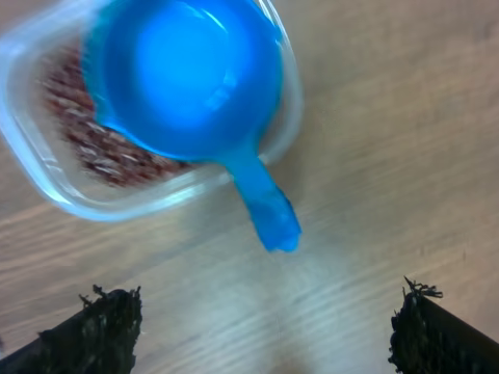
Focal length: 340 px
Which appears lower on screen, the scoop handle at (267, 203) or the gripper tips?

The gripper tips

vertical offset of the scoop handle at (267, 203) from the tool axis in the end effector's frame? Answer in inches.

Down by 1.0in

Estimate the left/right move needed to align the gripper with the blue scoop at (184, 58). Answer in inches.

Left by 2.1in

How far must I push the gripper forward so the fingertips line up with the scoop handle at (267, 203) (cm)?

Approximately 11.3cm

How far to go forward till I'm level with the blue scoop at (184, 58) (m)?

Approximately 0.143m

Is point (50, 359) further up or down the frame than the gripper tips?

Down

